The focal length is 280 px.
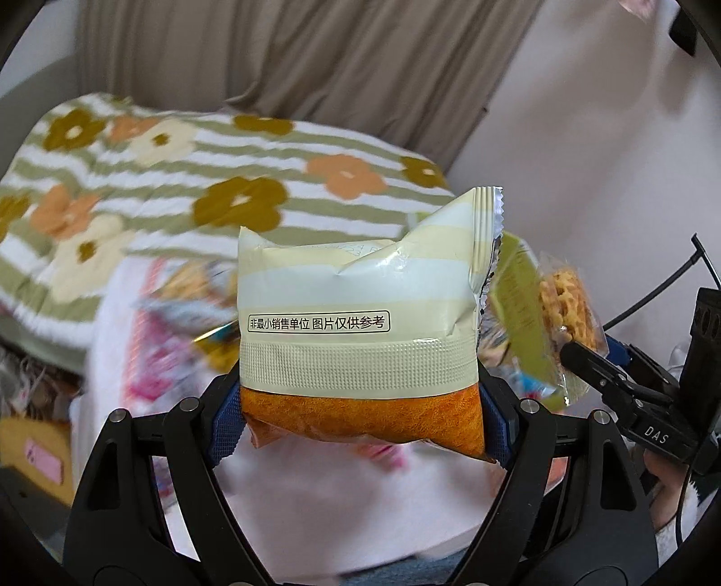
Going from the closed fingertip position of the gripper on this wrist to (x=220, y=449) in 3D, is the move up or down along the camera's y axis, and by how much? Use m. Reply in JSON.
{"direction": "down", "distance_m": 0.017}

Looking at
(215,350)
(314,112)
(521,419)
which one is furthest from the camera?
(314,112)

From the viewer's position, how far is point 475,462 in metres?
0.303

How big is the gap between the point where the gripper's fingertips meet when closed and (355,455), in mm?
224

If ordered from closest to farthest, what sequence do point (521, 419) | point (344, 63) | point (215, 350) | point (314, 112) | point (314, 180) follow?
point (521, 419), point (215, 350), point (314, 180), point (344, 63), point (314, 112)

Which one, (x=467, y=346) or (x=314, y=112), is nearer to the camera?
(x=467, y=346)

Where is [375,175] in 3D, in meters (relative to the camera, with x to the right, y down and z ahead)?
(0.057, -0.387, 1.017)

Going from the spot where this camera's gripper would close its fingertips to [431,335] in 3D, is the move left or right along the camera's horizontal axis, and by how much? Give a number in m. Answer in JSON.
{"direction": "right", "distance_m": 0.020}

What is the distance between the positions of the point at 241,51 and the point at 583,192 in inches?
59.65

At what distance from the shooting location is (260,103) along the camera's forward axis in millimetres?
1082

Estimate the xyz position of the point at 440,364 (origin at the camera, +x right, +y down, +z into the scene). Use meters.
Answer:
(0.023, 0.025, 0.074)

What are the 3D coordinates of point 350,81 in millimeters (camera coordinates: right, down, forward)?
(-44, -913, 1072)

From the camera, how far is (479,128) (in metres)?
1.210

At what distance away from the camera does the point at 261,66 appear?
0.869 meters

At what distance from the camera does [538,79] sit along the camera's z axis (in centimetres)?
80.7

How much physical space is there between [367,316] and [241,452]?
0.884 feet

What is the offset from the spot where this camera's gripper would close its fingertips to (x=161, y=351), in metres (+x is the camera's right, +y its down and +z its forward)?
(-0.201, 0.041, 0.091)

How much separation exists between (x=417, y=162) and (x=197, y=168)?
37.58 inches

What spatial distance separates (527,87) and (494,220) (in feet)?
4.461

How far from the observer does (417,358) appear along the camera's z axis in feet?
0.243

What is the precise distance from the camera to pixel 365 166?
40.57 inches

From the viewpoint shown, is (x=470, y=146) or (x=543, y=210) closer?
(x=543, y=210)

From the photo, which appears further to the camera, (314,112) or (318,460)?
(314,112)

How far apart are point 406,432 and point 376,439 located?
0.036 feet

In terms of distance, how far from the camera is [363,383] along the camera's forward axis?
74 millimetres

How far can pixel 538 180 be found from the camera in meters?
0.897

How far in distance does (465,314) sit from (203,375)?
278 millimetres
